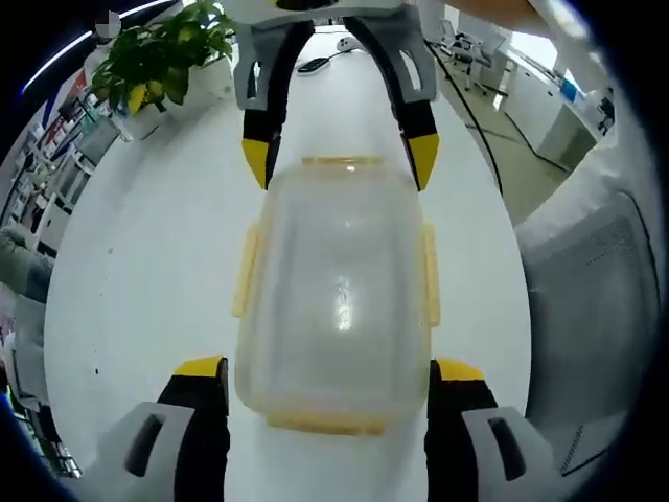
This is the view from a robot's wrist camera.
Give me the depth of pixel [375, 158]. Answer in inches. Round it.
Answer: 10 in
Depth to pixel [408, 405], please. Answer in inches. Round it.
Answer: 6 in
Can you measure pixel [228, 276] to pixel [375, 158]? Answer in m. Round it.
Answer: 0.22 m
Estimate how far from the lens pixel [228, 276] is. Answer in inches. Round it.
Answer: 8 in
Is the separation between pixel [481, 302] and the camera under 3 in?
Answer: no
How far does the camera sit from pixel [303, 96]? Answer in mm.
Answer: 333 mm
